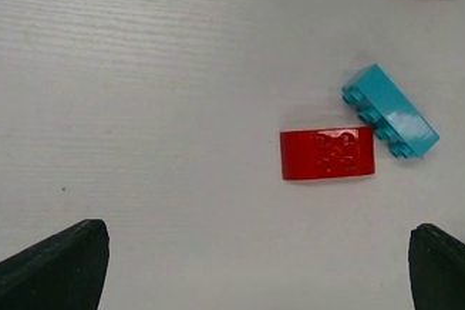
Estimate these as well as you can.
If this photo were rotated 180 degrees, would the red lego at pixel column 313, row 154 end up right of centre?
no
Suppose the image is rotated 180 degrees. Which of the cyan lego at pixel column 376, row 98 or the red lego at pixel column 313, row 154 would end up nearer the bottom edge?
the cyan lego
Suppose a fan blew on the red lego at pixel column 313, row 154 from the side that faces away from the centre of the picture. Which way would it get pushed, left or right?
left
